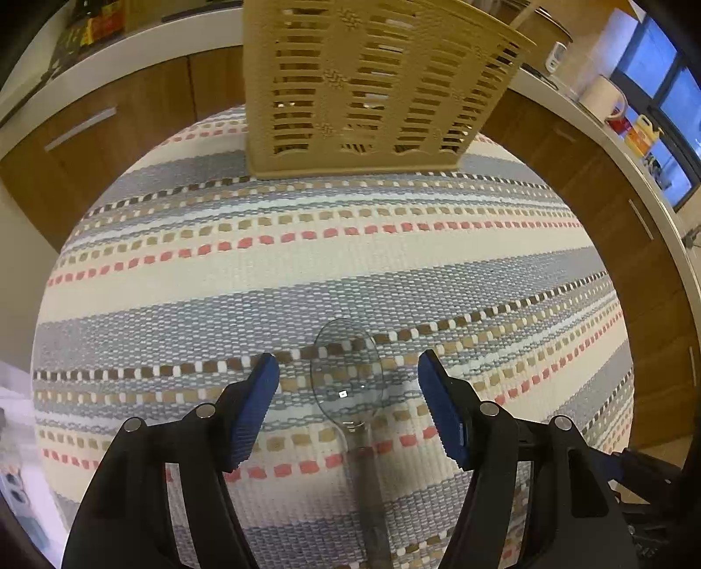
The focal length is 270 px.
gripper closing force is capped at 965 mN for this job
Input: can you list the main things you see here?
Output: clear-headed spoon, slatted basket, striped cloth, gripper, wooden cabinets, kettle
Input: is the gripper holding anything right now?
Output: no, its fingers are open and nothing is gripped between them.
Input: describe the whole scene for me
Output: a two-fingered gripper is reaching over a round table covered with a striped woven cloth, where a spoon-like utensil with a clear head lies. a tan slatted basket stands at the far side of the table. behind it are wooden kitchen cabinets and a counter with a few items near a window.
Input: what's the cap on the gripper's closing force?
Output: it's capped at 965 mN.
Input: Which one's nearer, point column 254, row 212 or point column 404, row 465?
Output: point column 404, row 465
Input: Which one is more in the foreground, point column 306, row 182 or the striped woven tablecloth at column 306, row 271?
Output: the striped woven tablecloth at column 306, row 271
